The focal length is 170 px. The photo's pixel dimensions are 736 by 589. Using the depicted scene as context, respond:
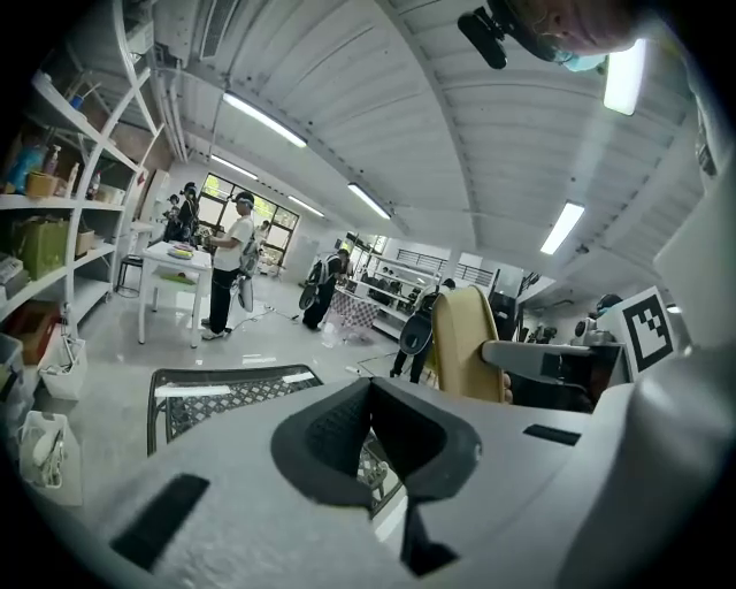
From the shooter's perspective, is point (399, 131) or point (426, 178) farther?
point (426, 178)

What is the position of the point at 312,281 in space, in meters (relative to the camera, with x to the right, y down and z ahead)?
(-0.909, -0.180, 2.707)

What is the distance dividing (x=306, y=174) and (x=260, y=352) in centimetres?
378.5

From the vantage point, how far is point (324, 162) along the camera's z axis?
2472 millimetres

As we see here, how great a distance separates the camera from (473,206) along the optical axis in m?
2.362

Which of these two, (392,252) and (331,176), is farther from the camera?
(392,252)

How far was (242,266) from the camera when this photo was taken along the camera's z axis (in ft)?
5.074

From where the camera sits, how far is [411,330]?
2.119 meters

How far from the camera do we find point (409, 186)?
9.008 feet

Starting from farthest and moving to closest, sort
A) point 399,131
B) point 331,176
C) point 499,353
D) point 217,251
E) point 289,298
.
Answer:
point 289,298 > point 331,176 > point 399,131 > point 217,251 > point 499,353

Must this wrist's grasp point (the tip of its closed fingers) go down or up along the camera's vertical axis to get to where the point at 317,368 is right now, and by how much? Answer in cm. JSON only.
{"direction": "down", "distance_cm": 84.7}

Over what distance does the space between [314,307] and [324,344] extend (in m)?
0.655

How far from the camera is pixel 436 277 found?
4.090 meters

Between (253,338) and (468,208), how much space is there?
3609 mm

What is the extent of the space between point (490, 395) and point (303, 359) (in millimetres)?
2164

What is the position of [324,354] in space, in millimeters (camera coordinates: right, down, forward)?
(-609, 865, 2285)

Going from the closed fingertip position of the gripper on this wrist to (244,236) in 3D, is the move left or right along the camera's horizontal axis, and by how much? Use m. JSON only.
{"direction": "left", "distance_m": 1.206}

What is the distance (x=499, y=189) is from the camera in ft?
5.968

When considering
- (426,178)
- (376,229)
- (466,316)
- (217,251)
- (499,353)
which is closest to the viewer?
(499,353)

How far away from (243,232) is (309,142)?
1.902 meters

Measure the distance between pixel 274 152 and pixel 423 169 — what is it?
9.805 ft

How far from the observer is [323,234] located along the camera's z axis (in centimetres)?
532.9

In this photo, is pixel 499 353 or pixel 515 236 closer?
pixel 499 353

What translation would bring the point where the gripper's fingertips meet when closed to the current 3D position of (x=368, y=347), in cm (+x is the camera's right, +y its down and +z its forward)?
(-1.4, 95.9, 296.3)

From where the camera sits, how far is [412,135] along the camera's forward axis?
161.5 cm

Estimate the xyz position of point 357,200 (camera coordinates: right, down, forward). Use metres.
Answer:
(-0.296, -2.297, 4.042)

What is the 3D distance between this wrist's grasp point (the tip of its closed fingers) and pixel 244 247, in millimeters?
1929
